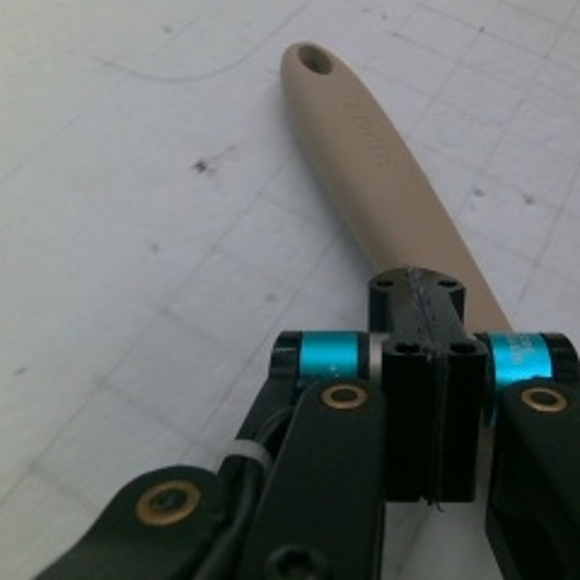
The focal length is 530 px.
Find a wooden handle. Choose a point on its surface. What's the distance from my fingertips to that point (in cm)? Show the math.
Where the fingertips would meet: at (405, 324), depth ~ 11.4 cm
Wooden handle: at (361, 160), depth ~ 12.0 cm
Ahead = object depth - fingertip depth = 12.0 - 11.4 = 0.6 cm
Right of the fingertips ~ -0.9 cm
Down from the fingertips ~ -3.7 cm
Distance = sqrt(ahead**2 + right**2 + down**2) = sqrt(0.6**2 + (-0.9)**2 + (-3.7)**2) = 3.9 cm
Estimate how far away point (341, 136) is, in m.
0.127
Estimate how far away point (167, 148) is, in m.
0.142
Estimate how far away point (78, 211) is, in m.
0.130
